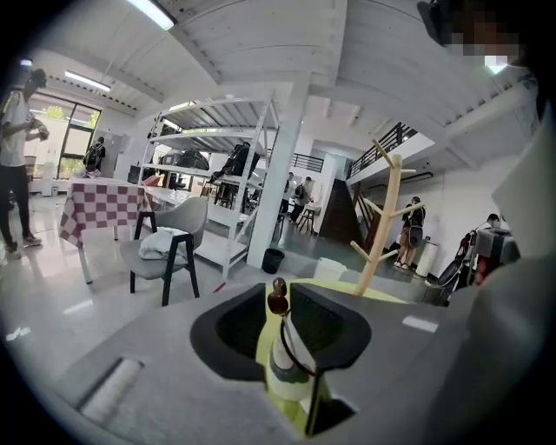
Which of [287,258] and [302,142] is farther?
[302,142]

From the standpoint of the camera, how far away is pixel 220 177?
1206 mm

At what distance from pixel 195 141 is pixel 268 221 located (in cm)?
155.4

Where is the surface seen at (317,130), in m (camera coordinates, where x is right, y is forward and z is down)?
(2.672, 7.684, -6.183)

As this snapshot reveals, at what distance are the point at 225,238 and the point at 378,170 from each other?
5.073 m

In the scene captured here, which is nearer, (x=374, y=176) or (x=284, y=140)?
(x=284, y=140)

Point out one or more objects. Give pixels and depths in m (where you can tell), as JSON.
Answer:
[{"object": "black bin", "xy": [273, 258], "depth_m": 1.666}, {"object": "cup", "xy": [291, 369]}, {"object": "spoon", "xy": [279, 299]}, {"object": "grey chair", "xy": [169, 247]}]

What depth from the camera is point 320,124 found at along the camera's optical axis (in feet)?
24.727

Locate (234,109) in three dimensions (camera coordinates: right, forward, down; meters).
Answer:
(-0.571, 1.351, -1.452)

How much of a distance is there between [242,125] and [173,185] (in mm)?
3507

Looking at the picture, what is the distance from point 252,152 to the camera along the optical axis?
1126 millimetres

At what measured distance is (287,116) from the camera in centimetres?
149.6

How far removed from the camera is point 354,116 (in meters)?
5.721

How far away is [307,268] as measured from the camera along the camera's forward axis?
6.649 ft

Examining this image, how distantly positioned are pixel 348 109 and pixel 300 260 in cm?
877.1

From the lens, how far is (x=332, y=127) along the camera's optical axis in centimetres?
741.4

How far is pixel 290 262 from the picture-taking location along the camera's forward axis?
2.057 metres

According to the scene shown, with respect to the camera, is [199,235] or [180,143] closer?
[199,235]
